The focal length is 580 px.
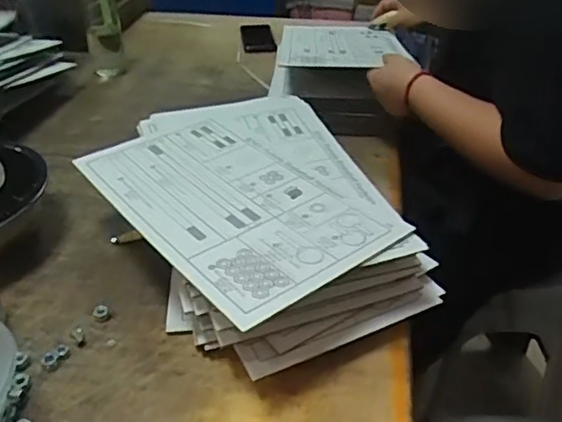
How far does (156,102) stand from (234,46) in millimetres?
297

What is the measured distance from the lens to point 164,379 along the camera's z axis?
584 millimetres

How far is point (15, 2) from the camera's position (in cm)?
117.6

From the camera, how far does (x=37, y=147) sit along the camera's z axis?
952mm

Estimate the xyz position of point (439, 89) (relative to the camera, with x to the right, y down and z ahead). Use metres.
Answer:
(0.228, -0.174, 0.819)

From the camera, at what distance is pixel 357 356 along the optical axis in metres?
0.593

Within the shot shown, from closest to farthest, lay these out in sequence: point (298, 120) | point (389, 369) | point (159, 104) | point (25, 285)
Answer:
point (389, 369), point (25, 285), point (298, 120), point (159, 104)

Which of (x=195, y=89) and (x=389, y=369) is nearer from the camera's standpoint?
(x=389, y=369)

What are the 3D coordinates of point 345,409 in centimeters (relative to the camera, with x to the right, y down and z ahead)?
(6.1, 18.6, 54.9)

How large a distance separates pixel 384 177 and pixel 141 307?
430 mm

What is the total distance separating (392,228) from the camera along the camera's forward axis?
61.1 centimetres

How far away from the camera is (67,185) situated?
86.4 centimetres

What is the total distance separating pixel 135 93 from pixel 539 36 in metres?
0.782

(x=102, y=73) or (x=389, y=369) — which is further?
(x=102, y=73)

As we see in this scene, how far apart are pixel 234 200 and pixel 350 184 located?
0.462 feet

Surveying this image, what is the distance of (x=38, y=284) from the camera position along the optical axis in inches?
27.65

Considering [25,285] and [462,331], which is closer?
[25,285]

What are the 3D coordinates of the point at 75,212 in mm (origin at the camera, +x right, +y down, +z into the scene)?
(-285, 2, 810)

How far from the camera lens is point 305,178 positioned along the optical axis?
2.312 feet

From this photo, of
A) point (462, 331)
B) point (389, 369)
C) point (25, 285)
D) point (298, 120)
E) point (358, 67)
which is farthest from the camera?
point (462, 331)

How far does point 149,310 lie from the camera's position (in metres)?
0.656

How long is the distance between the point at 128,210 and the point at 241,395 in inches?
9.52

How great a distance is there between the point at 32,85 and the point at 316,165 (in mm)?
654
